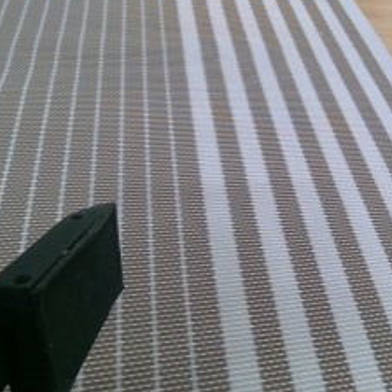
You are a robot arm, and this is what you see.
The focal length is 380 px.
* **the placemat at (221,123) depth value:** 0.209 m
* **the spot at pixel (315,72) vs the spot at pixel (337,333) nearer camera:** The spot at pixel (337,333)
* **the spot at pixel (230,35) z-depth:** 0.262 m
